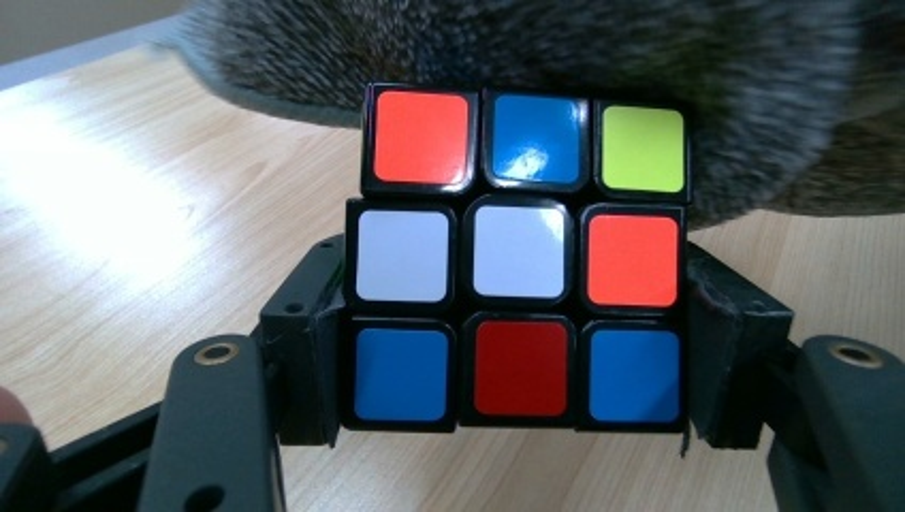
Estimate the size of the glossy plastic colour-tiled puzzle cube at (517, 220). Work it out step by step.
Real size ~ 5.9 cm
Opposite edges: (512, 426), (521, 91)
Size in pixels = sqrt((521 - 512)**2 + (426 - 91)**2) = 335 px
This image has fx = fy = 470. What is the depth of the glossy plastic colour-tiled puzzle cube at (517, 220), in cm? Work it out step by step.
Distance = focal length * real size / size in pixels = 470 * 5.9 / 335 = 8.3 cm
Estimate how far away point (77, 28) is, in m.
1.241
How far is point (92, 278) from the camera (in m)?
0.218
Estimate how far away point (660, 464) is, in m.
0.156
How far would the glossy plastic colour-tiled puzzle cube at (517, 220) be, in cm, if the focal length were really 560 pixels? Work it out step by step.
Distance = focal length * real size / size in pixels = 560 * 5.9 / 335 = 9.9 cm
